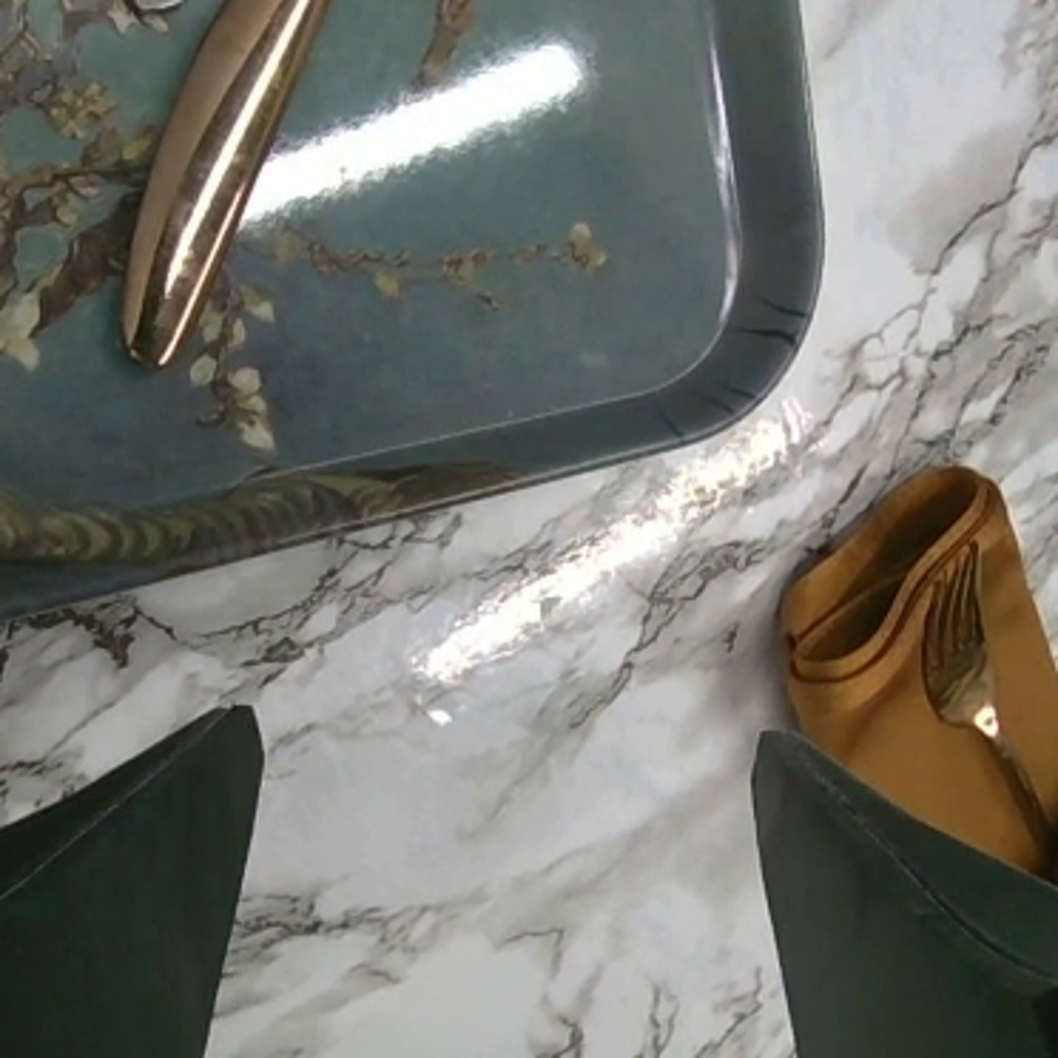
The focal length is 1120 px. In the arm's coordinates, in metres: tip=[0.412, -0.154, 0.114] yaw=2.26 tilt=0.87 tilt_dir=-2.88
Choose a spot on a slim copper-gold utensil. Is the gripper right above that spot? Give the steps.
Slim copper-gold utensil: at (251, 49)
Spot straight below the gripper: (317, 665)
Offset right in the picture ≈ -0.014 m
Offset up in the picture ≈ 0.115 m
Picture right, in the arm's axes = (cos(yaw), sin(yaw)) = (cos(2.26), sin(2.26)) = (-0.636, 0.772)
Picture up, in the arm's axes = (-sin(yaw), cos(yaw)) = (-0.772, -0.636)
Move = offset right × picture right + offset up × picture up = -0.014 × (-0.636, 0.772) + 0.115 × (-0.772, -0.636) = (-0.080, -0.084) m
New position = tip + move = (0.412, -0.154) + (-0.080, -0.084) = (0.332, -0.238) m
Distance to move = √((-0.080)² + (-0.084)²) = 0.116 m
Lined up (within 0.02 m)? 0.116 ≥ 0.02, so no
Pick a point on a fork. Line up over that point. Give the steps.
Fork: at (954, 647)
Spot straight below the gripper: (317, 665)
Offset right in the picture ≈ 0.167 m
Offset up in the picture ≈ -0.004 m
Picture right, in the arm's axes = (cos(yaw), sin(yaw)) = (cos(2.26), sin(2.26)) = (-0.636, 0.772)
Picture up, in the arm's axes = (-sin(yaw), cos(yaw)) = (-0.772, -0.636)
Move = offset right × picture right + offset up × picture up = 0.167 × (-0.636, 0.772) + (-0.004) × (-0.772, -0.636) = (-0.103, 0.131) m
New position = tip + move = (0.412, -0.154) + (-0.103, 0.131) = (0.309, -0.023) m
Distance to move = √((-0.103)² + 0.131²) = 0.167 m
Lined up already (within 0.02 m)? 0.167 ≥ 0.02, so no
